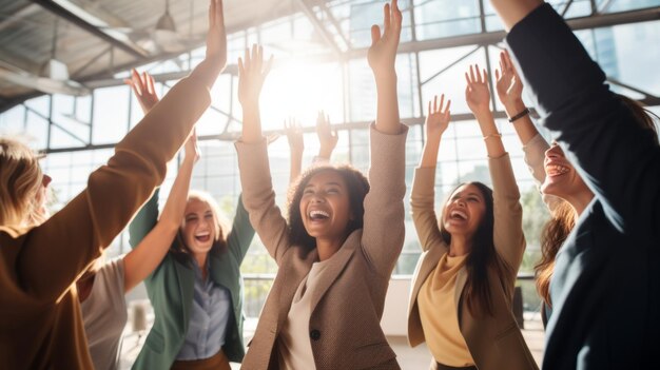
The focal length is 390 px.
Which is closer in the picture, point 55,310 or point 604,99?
point 604,99

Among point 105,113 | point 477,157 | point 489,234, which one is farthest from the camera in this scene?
point 105,113

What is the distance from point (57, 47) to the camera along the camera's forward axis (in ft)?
23.5

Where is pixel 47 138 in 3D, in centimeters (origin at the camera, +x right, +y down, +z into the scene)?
(-574, -94, 791)

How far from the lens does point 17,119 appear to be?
27.8 feet

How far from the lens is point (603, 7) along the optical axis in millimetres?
5492

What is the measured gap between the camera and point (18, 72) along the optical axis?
16.5 feet

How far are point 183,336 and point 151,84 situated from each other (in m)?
1.00

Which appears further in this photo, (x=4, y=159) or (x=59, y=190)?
(x=59, y=190)

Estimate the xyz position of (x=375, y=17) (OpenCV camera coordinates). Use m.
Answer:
(0.79, -2.87, 6.66)

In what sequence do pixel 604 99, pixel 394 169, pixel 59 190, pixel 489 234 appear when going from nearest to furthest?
pixel 604 99
pixel 394 169
pixel 489 234
pixel 59 190

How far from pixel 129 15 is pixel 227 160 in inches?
136

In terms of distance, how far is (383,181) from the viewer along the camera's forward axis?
1197 millimetres

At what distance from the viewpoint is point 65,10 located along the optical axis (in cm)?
577

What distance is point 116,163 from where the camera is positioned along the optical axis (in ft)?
1.86

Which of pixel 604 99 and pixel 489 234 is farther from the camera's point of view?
pixel 489 234

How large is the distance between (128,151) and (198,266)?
138cm

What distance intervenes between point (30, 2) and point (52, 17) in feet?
1.60

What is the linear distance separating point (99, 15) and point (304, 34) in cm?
343

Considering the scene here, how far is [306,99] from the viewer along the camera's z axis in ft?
20.4

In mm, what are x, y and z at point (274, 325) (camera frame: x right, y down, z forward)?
(-176, 446, 1237)

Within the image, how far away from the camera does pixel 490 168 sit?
1.66 m

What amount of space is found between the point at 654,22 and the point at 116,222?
24.3ft
